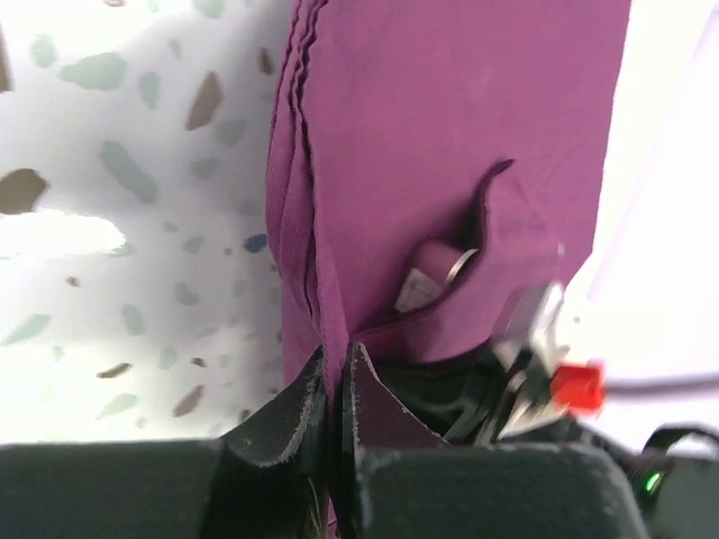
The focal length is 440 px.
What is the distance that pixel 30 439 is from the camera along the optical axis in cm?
19.9

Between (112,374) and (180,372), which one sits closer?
(112,374)

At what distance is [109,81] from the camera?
0.165m

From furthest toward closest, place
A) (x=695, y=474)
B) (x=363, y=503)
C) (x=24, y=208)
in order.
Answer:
(x=695, y=474)
(x=24, y=208)
(x=363, y=503)

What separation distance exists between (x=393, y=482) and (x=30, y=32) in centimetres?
18.7

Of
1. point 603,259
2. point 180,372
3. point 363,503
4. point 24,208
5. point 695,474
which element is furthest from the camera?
point 603,259

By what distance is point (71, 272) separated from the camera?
0.183m

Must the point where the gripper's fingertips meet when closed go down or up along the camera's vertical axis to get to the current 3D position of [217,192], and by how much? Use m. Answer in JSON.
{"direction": "up", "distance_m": 0.064}

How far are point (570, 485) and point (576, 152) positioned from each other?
0.563 m

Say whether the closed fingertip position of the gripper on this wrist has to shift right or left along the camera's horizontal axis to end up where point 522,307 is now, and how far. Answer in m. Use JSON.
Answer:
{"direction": "right", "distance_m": 0.087}

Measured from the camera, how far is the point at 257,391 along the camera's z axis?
29.5 centimetres

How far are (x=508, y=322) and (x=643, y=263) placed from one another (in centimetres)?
73.6

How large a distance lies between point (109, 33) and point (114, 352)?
14.0cm

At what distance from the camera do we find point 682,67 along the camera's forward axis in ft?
2.328

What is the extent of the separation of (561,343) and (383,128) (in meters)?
0.164

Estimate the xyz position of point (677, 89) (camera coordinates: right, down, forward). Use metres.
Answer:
(0.530, -0.314, 0.738)

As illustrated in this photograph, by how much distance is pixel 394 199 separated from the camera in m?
0.314

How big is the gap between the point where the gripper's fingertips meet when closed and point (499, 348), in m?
0.096

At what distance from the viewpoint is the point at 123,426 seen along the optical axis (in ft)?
0.757

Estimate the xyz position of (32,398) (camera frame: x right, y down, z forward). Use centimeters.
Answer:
(-14.9, 5.5, 19.2)

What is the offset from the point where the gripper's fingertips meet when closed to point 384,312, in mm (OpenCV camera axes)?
(23, 8, 214)

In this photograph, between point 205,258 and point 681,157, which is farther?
point 681,157

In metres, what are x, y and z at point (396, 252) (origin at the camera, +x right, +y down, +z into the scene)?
(0.022, -0.016, 0.339)

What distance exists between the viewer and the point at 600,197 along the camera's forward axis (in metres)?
0.656

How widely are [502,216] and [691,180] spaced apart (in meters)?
0.580

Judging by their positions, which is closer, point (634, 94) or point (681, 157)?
point (634, 94)

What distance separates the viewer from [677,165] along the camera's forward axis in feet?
2.479
